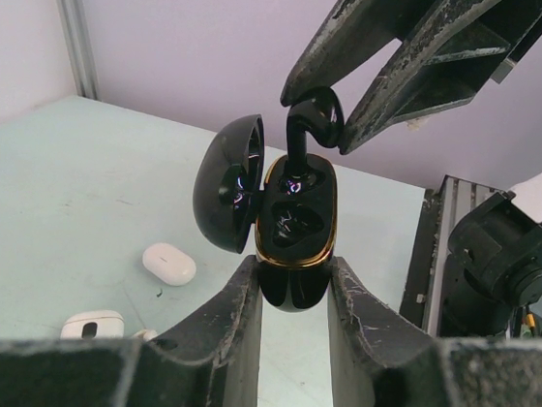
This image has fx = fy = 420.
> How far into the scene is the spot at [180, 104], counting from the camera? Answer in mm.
831 mm
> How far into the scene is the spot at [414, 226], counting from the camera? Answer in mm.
584 mm
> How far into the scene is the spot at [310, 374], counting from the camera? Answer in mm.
389 mm
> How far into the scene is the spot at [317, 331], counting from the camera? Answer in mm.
429 mm
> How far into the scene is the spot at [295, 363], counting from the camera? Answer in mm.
397 mm
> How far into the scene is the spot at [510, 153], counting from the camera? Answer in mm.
636 mm
